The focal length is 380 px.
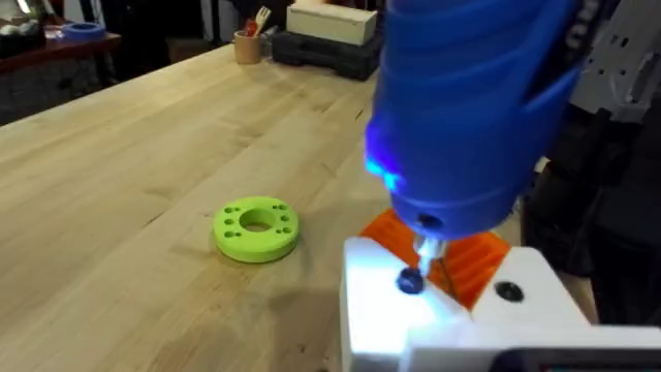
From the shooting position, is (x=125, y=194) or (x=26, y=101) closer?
(x=125, y=194)

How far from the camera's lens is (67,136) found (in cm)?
52.0

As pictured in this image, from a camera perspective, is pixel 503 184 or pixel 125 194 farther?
pixel 125 194

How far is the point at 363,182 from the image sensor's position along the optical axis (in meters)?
0.504

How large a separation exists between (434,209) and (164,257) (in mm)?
316

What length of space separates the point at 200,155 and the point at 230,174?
61mm

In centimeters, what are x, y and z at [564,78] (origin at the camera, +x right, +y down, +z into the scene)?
(5.7, -2.7, 9.1)

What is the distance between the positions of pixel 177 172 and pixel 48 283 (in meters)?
0.191

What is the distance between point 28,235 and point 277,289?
25.2cm

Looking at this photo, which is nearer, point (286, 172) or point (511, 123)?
point (511, 123)

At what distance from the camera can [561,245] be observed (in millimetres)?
403

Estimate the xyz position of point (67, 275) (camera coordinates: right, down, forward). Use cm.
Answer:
(-23.2, 7.6, 33.5)

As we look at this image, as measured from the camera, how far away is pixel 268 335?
307 millimetres

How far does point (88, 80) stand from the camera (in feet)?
6.725

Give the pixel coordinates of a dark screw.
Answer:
(410, 281)

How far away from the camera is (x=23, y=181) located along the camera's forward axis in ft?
1.424

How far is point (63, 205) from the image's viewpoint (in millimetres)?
408

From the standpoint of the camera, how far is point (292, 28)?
865mm
